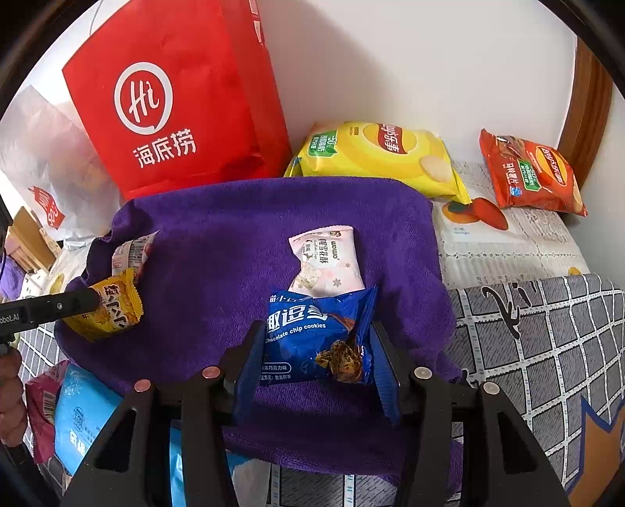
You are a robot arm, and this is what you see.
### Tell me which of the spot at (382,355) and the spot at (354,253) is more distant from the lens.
The spot at (354,253).

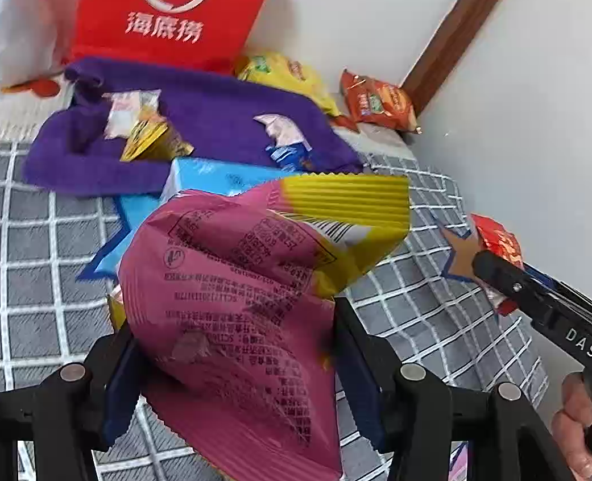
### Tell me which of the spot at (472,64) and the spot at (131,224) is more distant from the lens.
The spot at (472,64).

